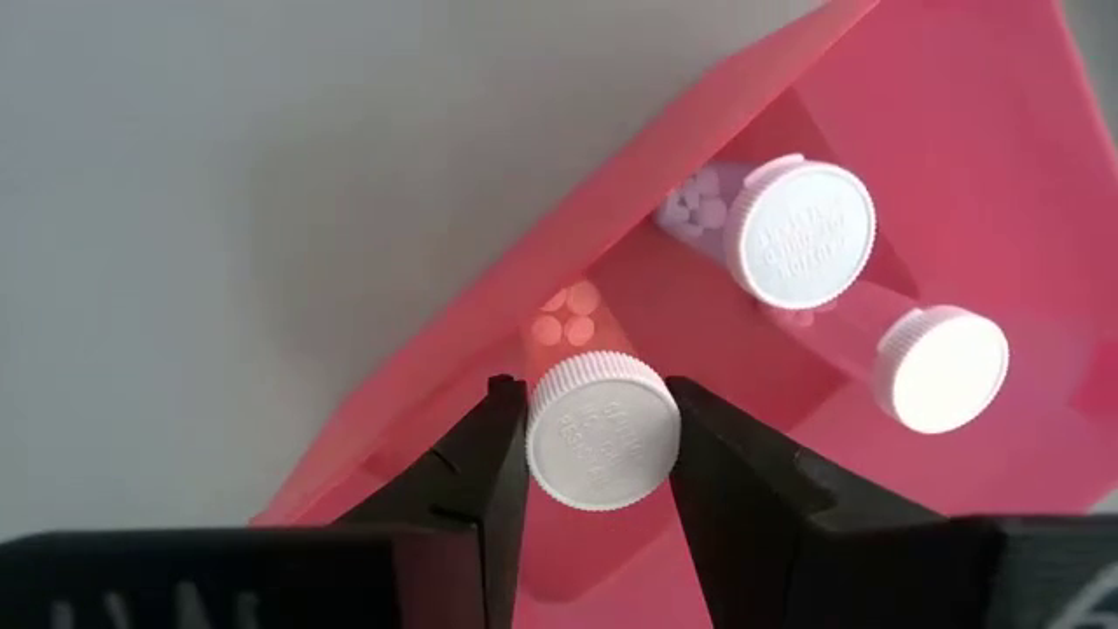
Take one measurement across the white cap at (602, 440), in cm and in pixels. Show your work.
Real span: about 2.8 cm
Edge pixels: (602, 352), (602, 509)
Span in pixels = 509 - 352 = 157 px
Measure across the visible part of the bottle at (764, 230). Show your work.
Real span: about 2.4 cm
Edge pixels: (733, 274), (816, 162)
Span in pixels = sqrt((816 - 733)^2 + (274 - 162)^2) = 139 px
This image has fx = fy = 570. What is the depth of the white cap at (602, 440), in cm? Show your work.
Distance = focal length * real span / span in pixels = 570 * 2.8 / 157 = 10.2 cm
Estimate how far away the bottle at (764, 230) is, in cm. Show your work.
Distance = focal length * real span / span in pixels = 570 * 2.4 / 139 = 9.8 cm
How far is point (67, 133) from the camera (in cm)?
13.7
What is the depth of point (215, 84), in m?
0.138
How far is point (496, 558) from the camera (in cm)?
6.6
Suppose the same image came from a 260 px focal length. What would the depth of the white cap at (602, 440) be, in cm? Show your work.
Distance = focal length * real span / span in pixels = 260 * 2.8 / 157 = 4.6 cm
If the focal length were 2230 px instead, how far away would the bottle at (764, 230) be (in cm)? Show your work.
Distance = focal length * real span / span in pixels = 2230 * 2.4 / 139 = 38.5 cm
